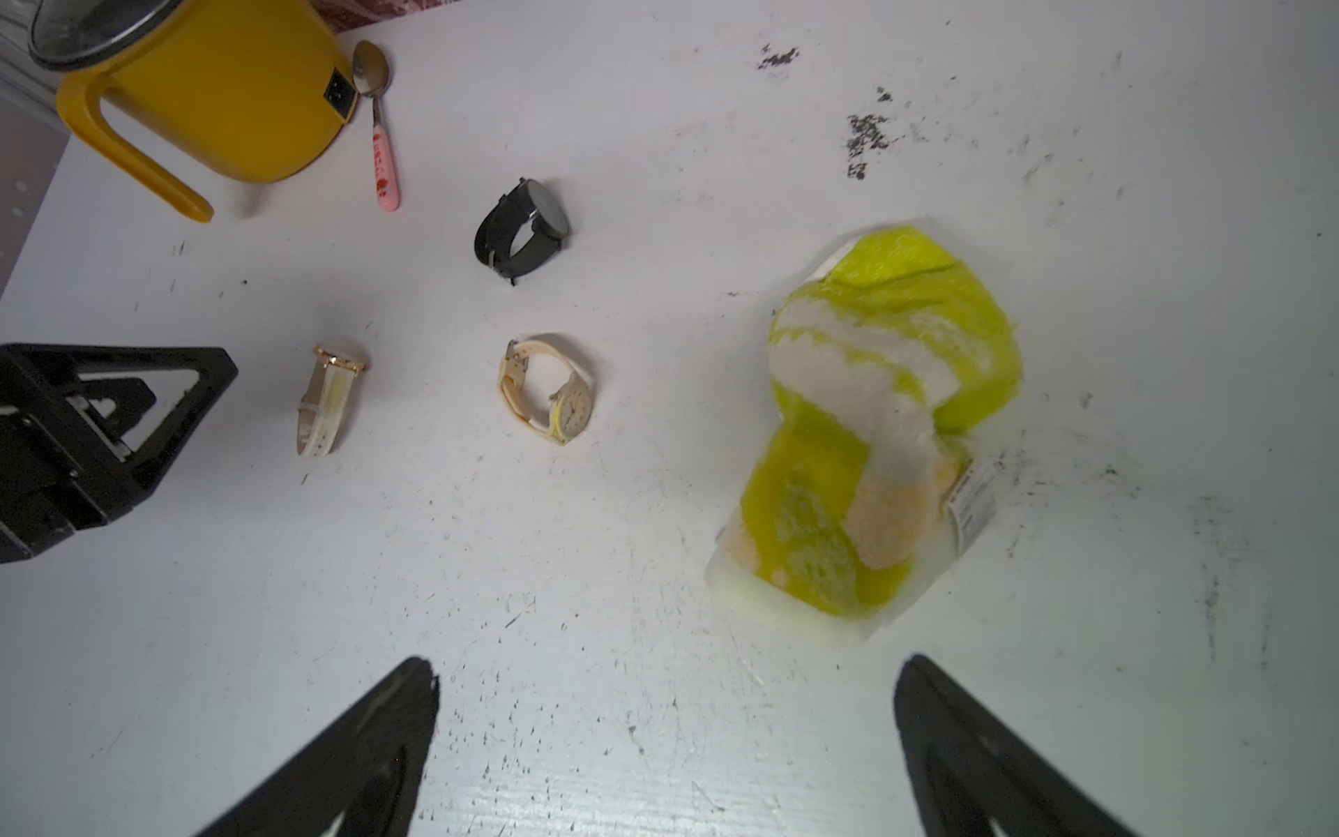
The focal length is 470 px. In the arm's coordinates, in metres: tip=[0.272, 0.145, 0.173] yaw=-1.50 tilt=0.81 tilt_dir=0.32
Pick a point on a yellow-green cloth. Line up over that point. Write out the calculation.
Yellow-green cloth: pixel (870, 434)
Where the gripper would land: (746, 620)
Offset right in the picture ≈ 0.051 m
Offset up in the picture ≈ 0.059 m
Picture right, in the arm's axes = (cos(yaw), sin(yaw)) = (cos(-1.50), sin(-1.50)) = (0.071, -0.997)
Picture up, in the arm's axes = (-sin(yaw), cos(yaw)) = (0.997, 0.071)
Move = offset right * picture right + offset up * picture up = 0.051 * (0.071, -0.997) + 0.059 * (0.997, 0.071) = (0.062, -0.047) m
Target = tip + move = (0.272, 0.145) + (0.062, -0.047) = (0.334, 0.098) m
Distance to move = sqrt(0.062^2 + (-0.047)^2) = 0.078 m
Lined up before moving (within 0.02 m)? 0.078 >= 0.02, so no
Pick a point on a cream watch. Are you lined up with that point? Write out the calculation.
Cream watch: pixel (573, 406)
Where the gripper would land: (746, 620)
Offset right in the picture ≈ -0.095 m
Offset up in the picture ≈ 0.109 m
Picture right, in the arm's axes = (cos(yaw), sin(yaw)) = (cos(-1.50), sin(-1.50)) = (0.071, -0.997)
Picture up, in the arm's axes = (-sin(yaw), cos(yaw)) = (0.997, 0.071)
Move = offset right * picture right + offset up * picture up = -0.095 * (0.071, -0.997) + 0.109 * (0.997, 0.071) = (0.102, 0.102) m
Target = tip + move = (0.272, 0.145) + (0.102, 0.102) = (0.374, 0.247) m
Distance to move = sqrt(0.102^2 + 0.102^2) = 0.144 m
Lined up (within 0.02 m)? 0.144 >= 0.02, so no
